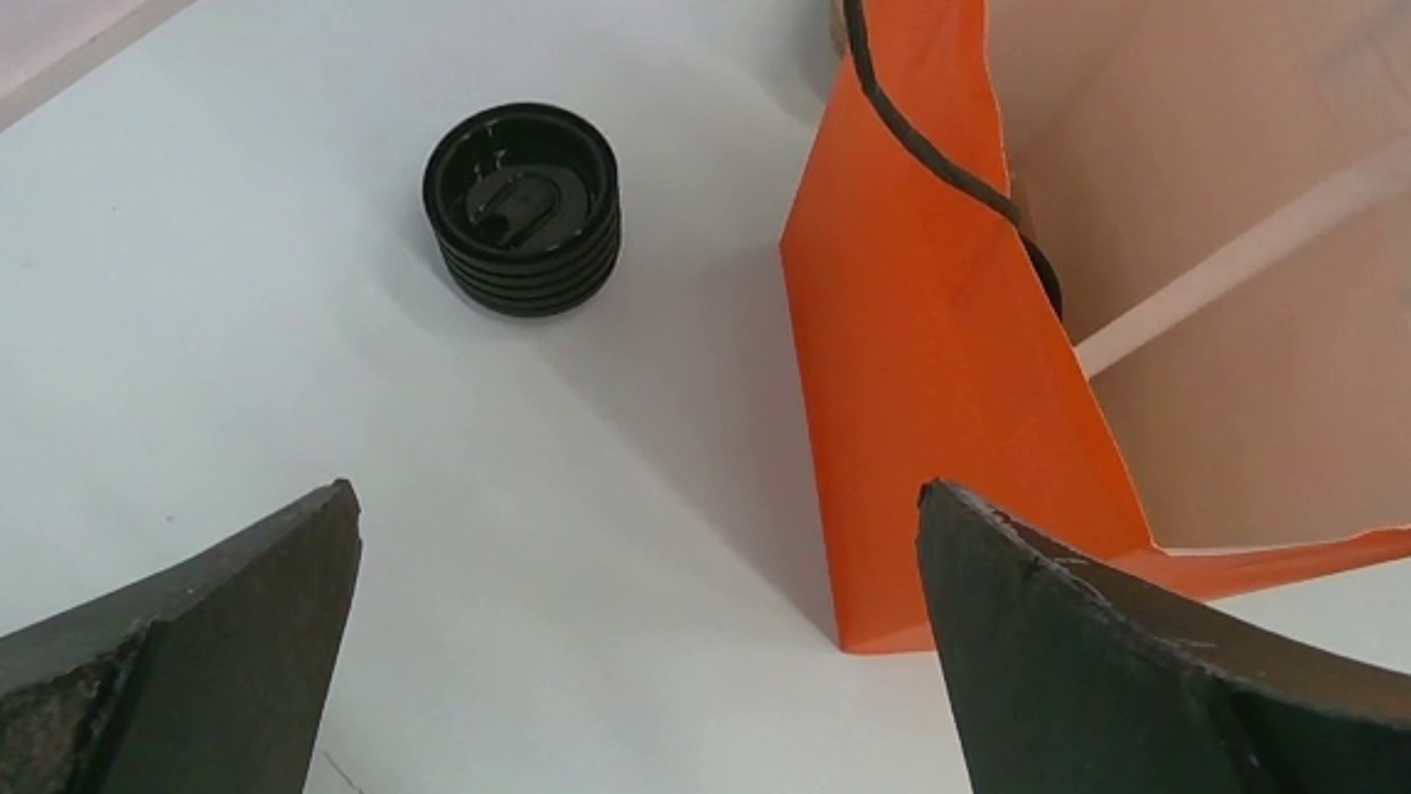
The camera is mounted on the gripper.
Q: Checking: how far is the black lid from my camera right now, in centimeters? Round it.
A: 47 cm
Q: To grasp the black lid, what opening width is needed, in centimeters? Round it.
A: 9 cm
